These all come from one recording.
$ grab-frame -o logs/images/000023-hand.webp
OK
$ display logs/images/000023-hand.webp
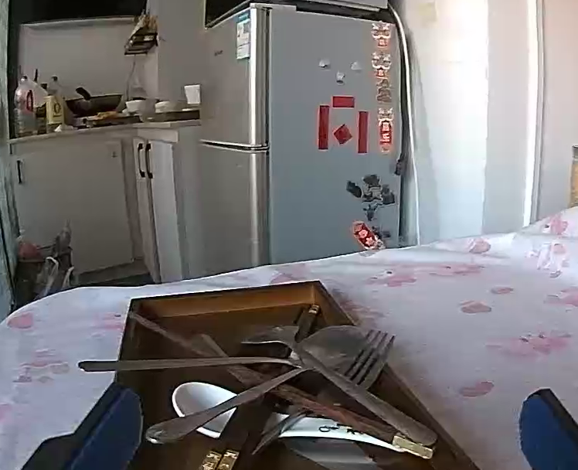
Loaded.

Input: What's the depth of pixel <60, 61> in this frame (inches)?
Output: It's 87.5 inches away.
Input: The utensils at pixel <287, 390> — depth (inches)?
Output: About 10.3 inches from the camera.
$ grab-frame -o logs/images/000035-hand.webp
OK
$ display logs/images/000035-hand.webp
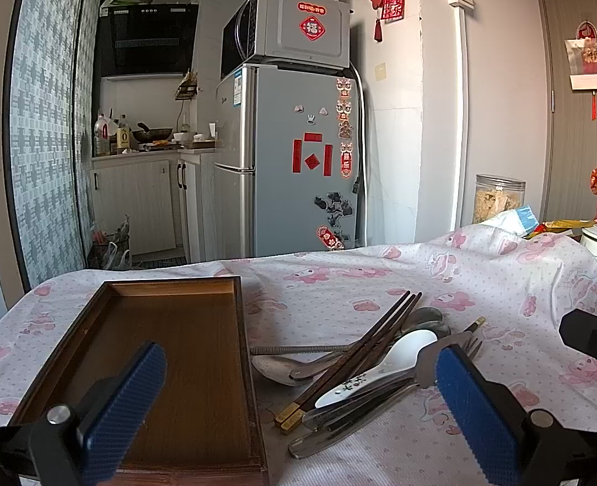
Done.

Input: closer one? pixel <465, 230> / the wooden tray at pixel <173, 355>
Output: The wooden tray at pixel <173, 355> is closer.
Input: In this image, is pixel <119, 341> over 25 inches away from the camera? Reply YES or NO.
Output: NO
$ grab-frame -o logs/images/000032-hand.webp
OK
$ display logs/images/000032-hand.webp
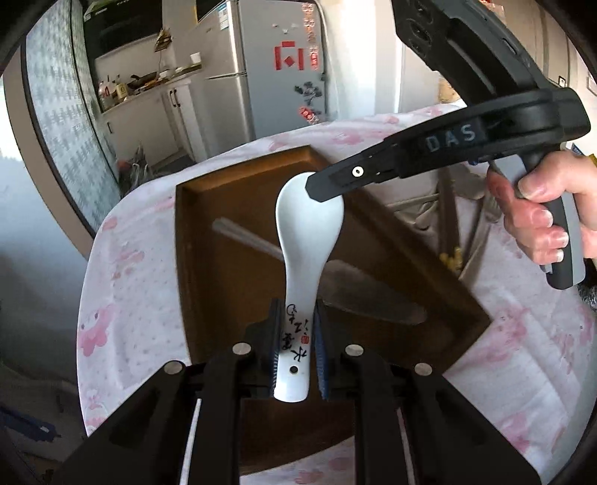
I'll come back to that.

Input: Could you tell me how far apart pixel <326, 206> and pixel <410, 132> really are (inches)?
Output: About 3.3 inches, straight-line.
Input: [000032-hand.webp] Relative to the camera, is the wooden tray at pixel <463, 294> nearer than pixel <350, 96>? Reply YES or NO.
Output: YES
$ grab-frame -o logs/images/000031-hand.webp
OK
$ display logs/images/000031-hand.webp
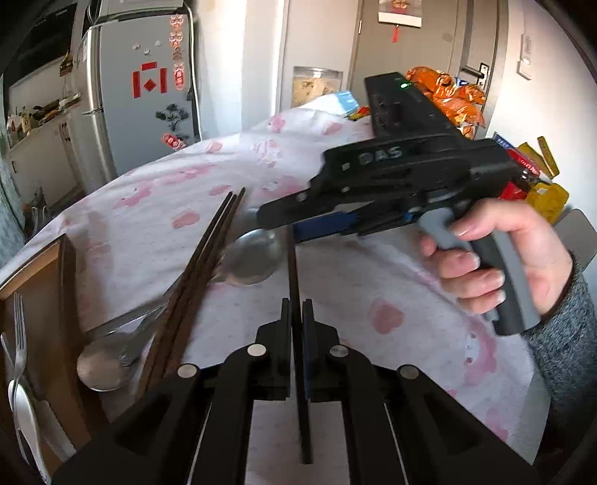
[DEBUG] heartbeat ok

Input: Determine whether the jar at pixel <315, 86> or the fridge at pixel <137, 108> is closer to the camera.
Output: Pretty sure it's the jar.
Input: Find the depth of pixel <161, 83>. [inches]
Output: Maybe 21.1 inches.
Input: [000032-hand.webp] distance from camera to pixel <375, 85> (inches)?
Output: 26.8 inches from the camera.
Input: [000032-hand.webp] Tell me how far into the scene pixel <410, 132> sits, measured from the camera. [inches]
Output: The camera is 2.5 inches from pixel <410, 132>.
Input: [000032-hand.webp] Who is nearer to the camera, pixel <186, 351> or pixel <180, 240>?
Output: It looks like pixel <186, 351> is nearer.
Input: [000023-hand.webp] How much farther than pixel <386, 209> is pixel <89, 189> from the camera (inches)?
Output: Pixel <89, 189> sits 34.6 inches further back.
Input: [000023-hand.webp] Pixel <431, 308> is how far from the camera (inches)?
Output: Maybe 17.4 inches.
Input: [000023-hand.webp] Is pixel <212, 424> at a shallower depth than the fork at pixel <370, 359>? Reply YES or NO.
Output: YES
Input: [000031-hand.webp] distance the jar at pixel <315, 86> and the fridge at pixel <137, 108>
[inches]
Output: Estimated: 24.3 inches.
